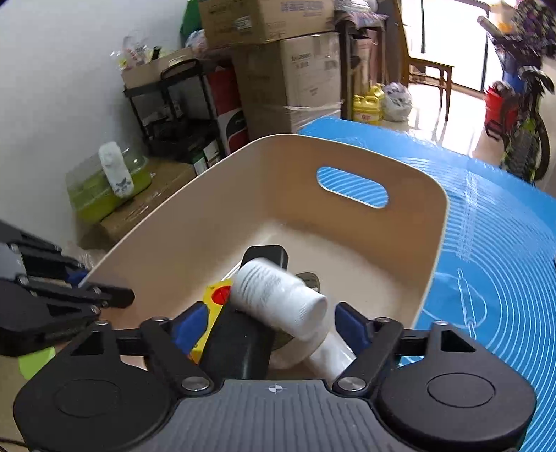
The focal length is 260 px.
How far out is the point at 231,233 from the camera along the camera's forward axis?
0.971 ft

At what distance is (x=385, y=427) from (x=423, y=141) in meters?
0.564

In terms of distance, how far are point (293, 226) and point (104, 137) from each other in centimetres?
109.2

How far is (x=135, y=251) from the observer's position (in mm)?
203

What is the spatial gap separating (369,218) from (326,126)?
0.345 metres

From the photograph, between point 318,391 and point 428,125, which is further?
point 428,125

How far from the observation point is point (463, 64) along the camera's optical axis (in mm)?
1972

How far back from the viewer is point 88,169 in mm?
848

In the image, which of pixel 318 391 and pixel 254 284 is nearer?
pixel 318 391

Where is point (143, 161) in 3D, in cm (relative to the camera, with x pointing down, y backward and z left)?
(-24.7, -87.7, 49.6)

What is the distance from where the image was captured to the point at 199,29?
3.156ft

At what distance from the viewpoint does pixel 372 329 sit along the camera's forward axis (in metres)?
0.091

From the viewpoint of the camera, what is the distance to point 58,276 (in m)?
0.152

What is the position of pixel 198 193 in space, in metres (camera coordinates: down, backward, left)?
(-0.031, -0.241, 0.075)

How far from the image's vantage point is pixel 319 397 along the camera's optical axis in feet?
0.168

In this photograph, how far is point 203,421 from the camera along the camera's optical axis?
0.137 feet

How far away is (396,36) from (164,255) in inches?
82.62

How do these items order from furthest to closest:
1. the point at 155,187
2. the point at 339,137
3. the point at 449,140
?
the point at 449,140 > the point at 155,187 > the point at 339,137

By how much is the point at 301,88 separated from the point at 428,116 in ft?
4.381

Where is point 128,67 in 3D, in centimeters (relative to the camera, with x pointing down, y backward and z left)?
(-63.2, -77.7, 57.0)

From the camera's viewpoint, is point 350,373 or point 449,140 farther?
point 449,140

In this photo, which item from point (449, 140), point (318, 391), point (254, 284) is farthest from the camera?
point (449, 140)

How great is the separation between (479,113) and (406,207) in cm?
248.6
